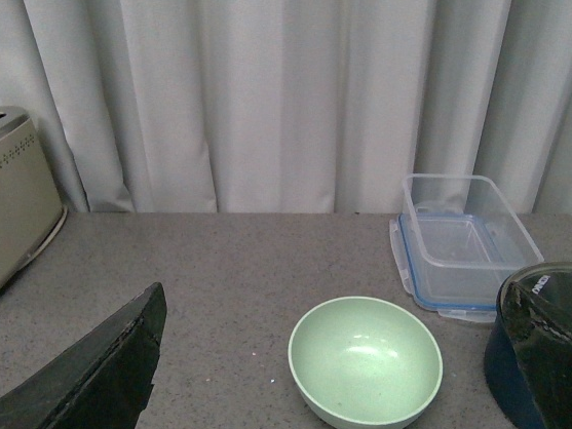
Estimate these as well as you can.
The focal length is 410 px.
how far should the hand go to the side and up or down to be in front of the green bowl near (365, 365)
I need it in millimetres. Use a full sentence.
The in-plane displacement between the gripper axis and the green bowl amounts to 64mm right and 279mm down.
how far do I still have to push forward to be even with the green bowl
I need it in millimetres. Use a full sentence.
The approach depth from the fingertips to the green bowl is about 196mm.
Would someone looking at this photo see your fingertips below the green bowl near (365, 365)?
No.
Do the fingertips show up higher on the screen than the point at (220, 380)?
Yes.
